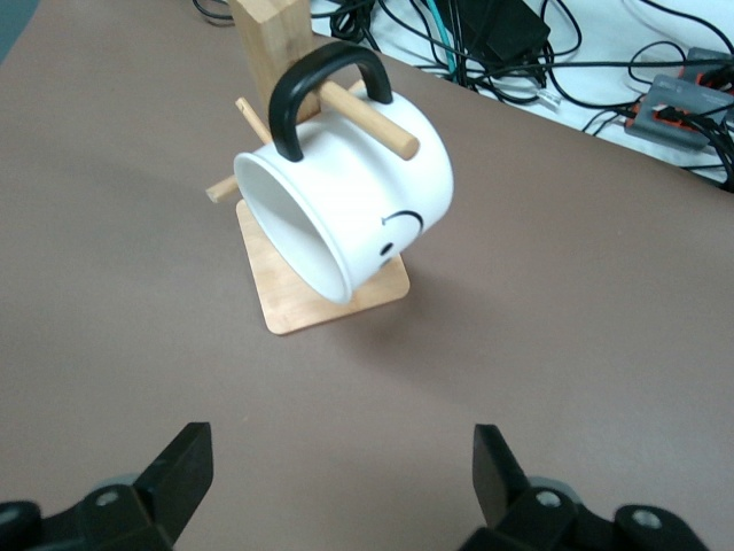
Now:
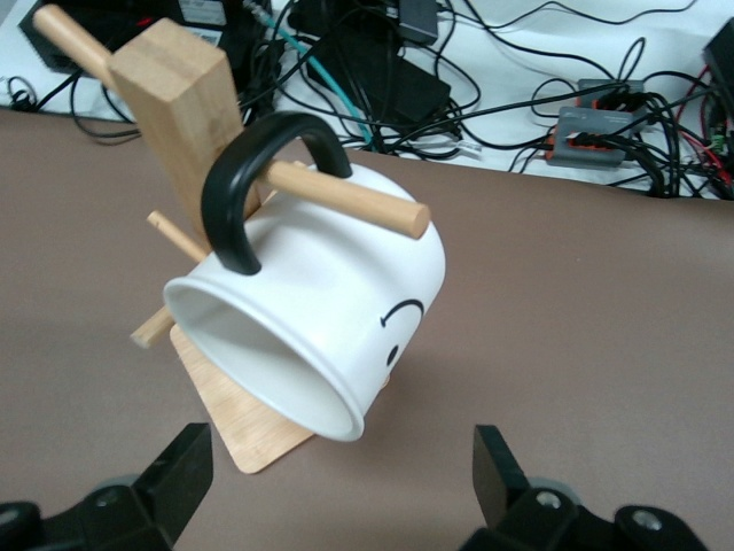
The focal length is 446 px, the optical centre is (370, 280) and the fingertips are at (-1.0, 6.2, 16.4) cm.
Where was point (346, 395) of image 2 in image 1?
[342, 266]
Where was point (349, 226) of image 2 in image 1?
[375, 143]
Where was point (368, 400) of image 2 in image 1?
[359, 276]
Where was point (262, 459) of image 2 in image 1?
[287, 325]
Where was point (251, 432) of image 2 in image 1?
[284, 302]
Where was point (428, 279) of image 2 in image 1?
[431, 200]
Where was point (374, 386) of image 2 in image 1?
[365, 267]
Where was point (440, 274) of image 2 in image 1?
[446, 200]
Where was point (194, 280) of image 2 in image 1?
[256, 157]
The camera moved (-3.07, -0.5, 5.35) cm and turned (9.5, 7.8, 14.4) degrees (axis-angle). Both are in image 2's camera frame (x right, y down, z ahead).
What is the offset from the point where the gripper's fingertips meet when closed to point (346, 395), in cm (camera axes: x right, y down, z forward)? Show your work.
Same point in image 1: (342, 266)
Lens distortion: small
With the camera's turn undone = (342, 266) rotated by (-9.5, -7.8, -14.4) degrees = (287, 356)
Disparity in x = 287 − 346 = -59 px
Pixels from centre = 287 − 370 = -83 px
Depth = (focal length × move right − pixels from centre × move ahead) / disparity = (446 × (-3.07) − (-83) × 5.35) / (-59) = (-1369.22 − (-444.05)) / (-59) = -925.17 / (-59) = 15.7 cm
Right of the camera = (x − centre x) × depth / focal length = (346 − 370) × 15.7 / 446 = -0.8 cm
Down from the camera = (y − centre y) × depth / focal length = (395 − 280) × 15.7 / 446 = 4.0 cm
From the fingertips = (right, down, depth) − fingertips = (-0.8, 4.0, 15.7) − (-1.0, 6.2, 16.4) = (0.2, -2.2, -0.7) cm
If I closed now, would that point be between the fingertips? no
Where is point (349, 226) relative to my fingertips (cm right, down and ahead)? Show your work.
Same point in image 1: (375, 143)
Lens distortion: small
With the camera's turn undone = (375, 143) rotated by (-9.5, -7.8, -14.4) degrees = (291, 229)
Disparity in x = 291 − 349 = -58 px
Pixels from centre = 291 − 370 = -79 px
Depth = (focal length × move right − pixels from centre × move ahead) / disparity = (446 × (-3.07) − (-79) × 5.35) / (-58) = (-1369.22 − (-422.65)) / (-58) = -946.57 / (-58) = 16.3 cm
Right of the camera = (x − centre x) × depth / focal length = (349 − 370) × 16.3 / 446 = -0.8 cm
Down from the camera = (y − centre y) × depth / focal length = (226 − 280) × 16.3 / 446 = -2.0 cm
From the fingertips = (right, down, depth) − fingertips = (-0.8, -2.0, 16.3) − (-1.0, 6.2, 16.4) = (0.2, -8.2, -0.1) cm
If I closed now, would that point be between the fingertips? no
